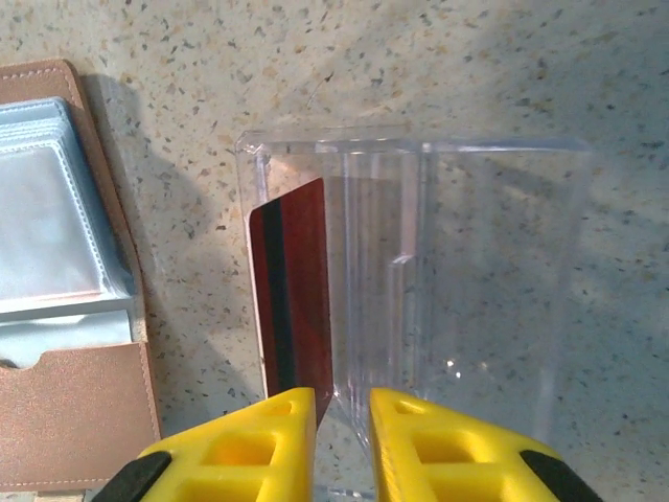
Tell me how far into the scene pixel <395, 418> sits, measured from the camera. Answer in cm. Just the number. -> 7.3
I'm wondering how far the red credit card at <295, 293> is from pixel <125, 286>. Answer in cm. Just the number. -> 7.3
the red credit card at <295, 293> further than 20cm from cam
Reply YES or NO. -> NO
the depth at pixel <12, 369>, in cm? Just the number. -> 15.9
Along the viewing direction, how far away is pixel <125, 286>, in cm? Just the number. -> 15.1
